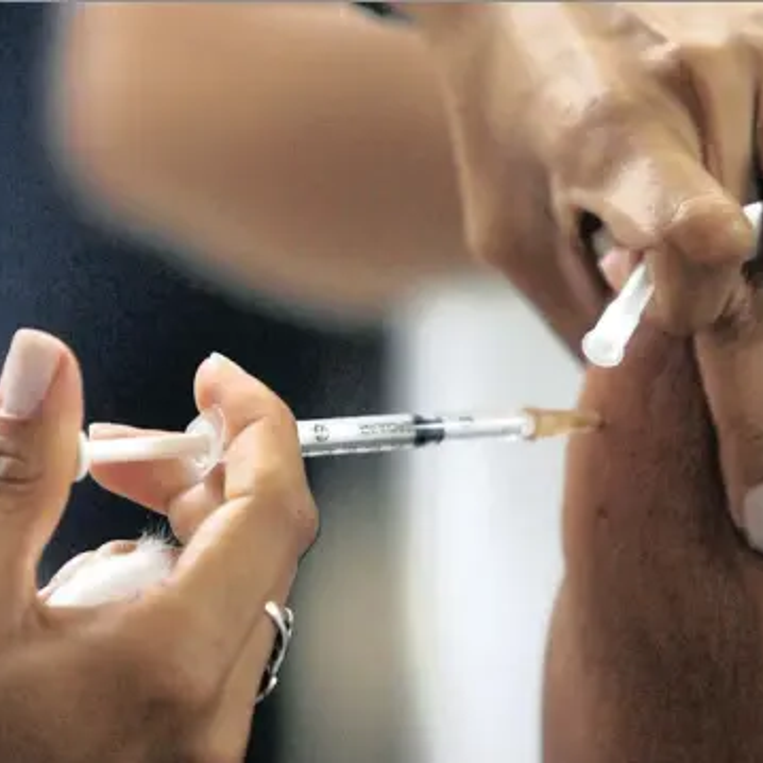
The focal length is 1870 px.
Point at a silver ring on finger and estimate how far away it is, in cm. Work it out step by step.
Position in the image: (277, 647)
Endpoints: (262, 700), (283, 606)
Span in the image = sqrt((283 - 262)^2 + (700 - 606)^2) = 96 px
Physical span ≈ 2.0 cm
Depth = focal length * physical span / span in the image = 1870 * 2.0 / 96 = 39.0 cm
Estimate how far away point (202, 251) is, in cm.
46.5
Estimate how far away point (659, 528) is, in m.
0.507
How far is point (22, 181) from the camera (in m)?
0.424
